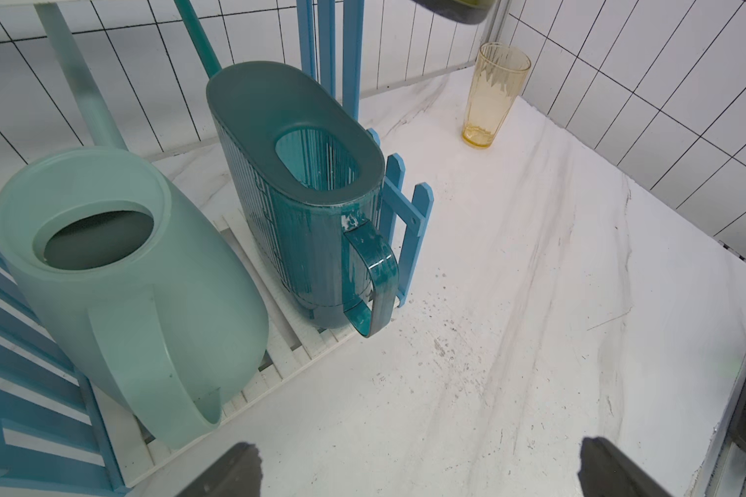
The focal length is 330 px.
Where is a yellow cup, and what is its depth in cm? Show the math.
Location: (502, 67)
Edges: (470, 88), (512, 103)
Span in the image = sqrt((512 - 470)**2 + (103 - 88)**2) = 45 px
True span ~ 6.8 cm
Depth = focal length * true span / span in the image = 330 * 6.8 / 45 = 49.9 cm
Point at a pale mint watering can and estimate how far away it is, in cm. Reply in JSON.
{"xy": [140, 291], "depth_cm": 18.0}
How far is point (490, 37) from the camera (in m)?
0.73
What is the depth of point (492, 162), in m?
0.58
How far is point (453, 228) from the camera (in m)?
0.48
